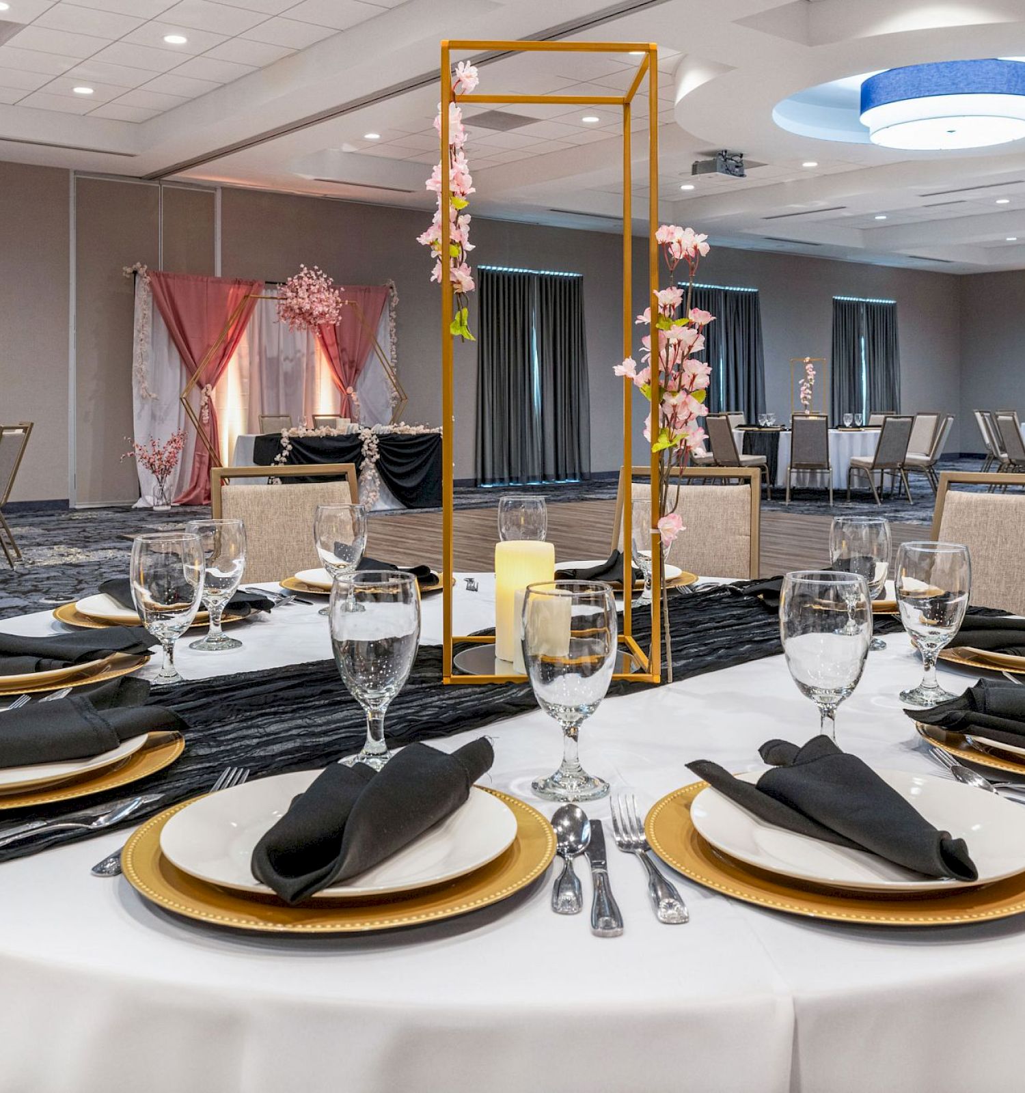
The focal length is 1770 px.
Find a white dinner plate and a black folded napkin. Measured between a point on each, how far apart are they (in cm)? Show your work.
White dinner plate: pixel (266, 800), depth ~ 144.9 cm
Black folded napkin: pixel (840, 806), depth ~ 136.2 cm
Difference across the image ~ 45.6 cm
Depth difference = 144.9 - 136.2 = 8.7 cm
Distance = sqrt(difference across the image**2 + depth difference**2) = sqrt(45.6**2 + 8.7**2) = 46.4 cm
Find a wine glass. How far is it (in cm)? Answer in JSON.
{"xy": [569, 670], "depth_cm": 146.5}
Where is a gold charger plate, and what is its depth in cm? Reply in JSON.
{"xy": [344, 910], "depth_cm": 127.8}
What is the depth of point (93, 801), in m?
1.517
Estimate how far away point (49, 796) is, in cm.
149.6
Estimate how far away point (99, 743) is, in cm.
154.6
